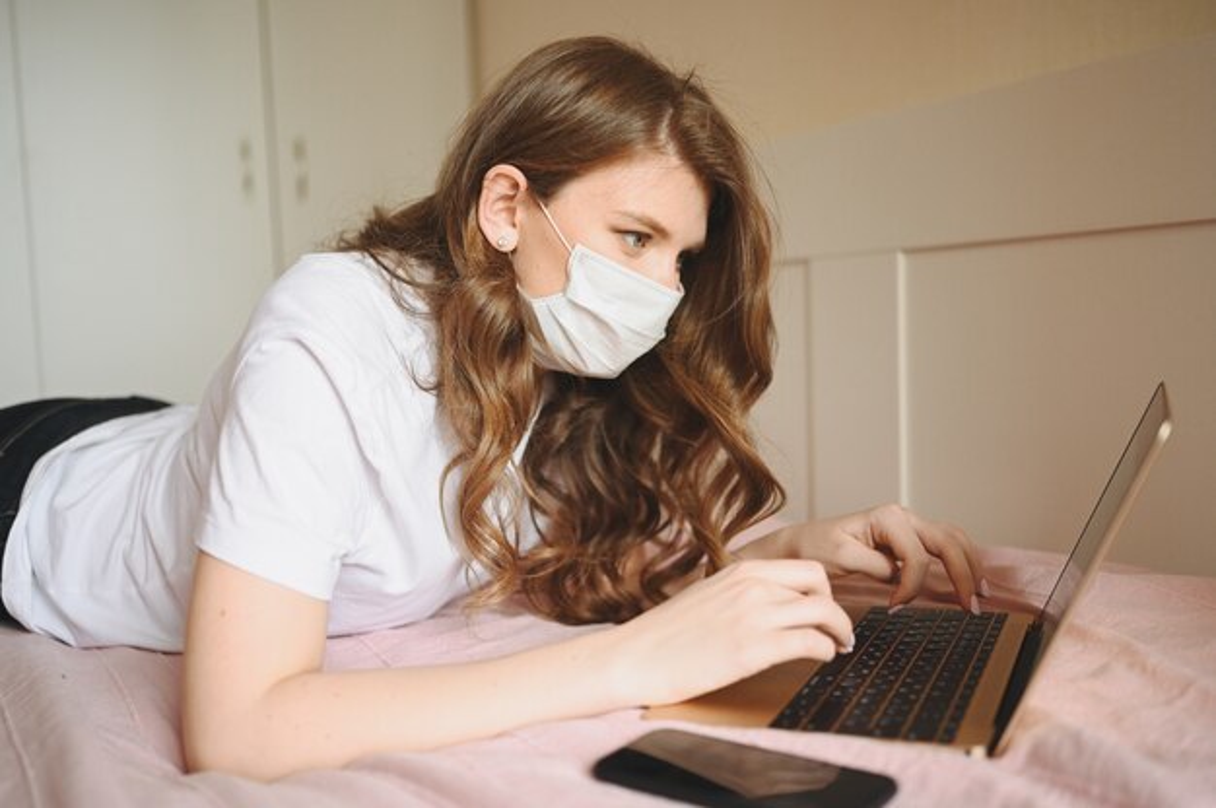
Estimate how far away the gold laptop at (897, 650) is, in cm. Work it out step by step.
Edges: (646, 716), (1165, 389)
Real size ≈ 41.7 cm
Size in pixels = sqrt((1165 - 646)^2 + (716 - 389)^2) = 613 px
Focal length ≈ 1050 px
Distance from the camera = focal length * real size / size in pixels = 1050 * 41.7 / 613 = 71.4 cm
